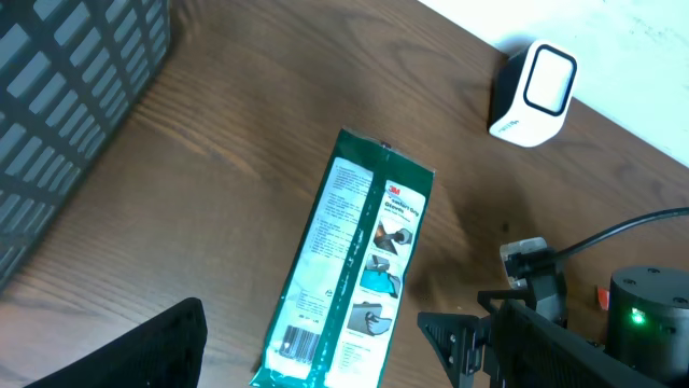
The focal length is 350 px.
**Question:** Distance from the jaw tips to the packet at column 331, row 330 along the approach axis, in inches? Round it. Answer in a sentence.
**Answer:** Measured along the approach axis, the fingertips are short of the packet at column 331, row 330 by 8 inches.

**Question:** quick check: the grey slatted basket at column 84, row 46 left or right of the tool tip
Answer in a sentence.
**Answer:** The lateral correction needed for the grey slatted basket at column 84, row 46 is to the left.

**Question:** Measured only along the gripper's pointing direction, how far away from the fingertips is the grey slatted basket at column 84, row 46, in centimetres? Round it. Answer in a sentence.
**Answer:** Along the tool axis, the grey slatted basket at column 84, row 46 sits beyond the tool tip by 16 centimetres.

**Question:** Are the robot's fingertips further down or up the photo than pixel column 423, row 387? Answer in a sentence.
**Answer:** The robot's fingertips are further up in the photo.

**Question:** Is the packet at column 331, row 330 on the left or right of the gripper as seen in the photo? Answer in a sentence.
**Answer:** To line up with the packet at column 331, row 330, the gripper must shift left.

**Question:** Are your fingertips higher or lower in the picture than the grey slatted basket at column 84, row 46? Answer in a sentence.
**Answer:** In the picture, the fingertips appear lower than the grey slatted basket at column 84, row 46.

